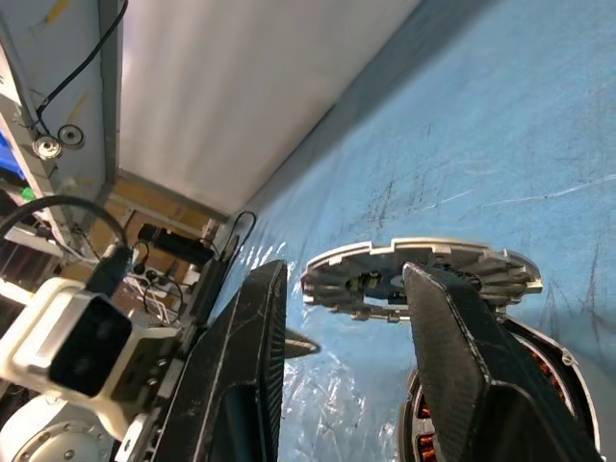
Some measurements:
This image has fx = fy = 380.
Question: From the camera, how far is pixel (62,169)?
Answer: About 698 mm.

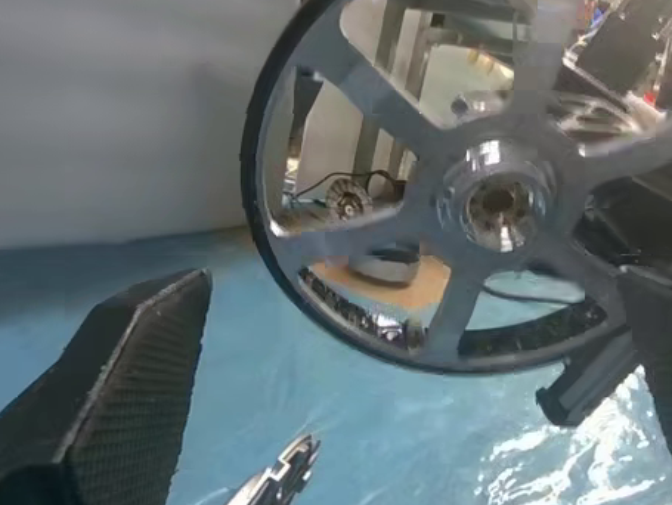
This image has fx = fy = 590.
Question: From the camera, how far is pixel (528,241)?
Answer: About 110 mm.

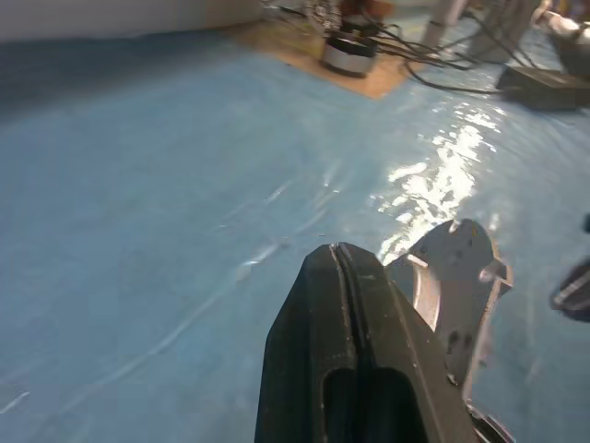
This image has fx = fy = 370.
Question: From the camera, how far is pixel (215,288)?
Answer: About 209 mm.

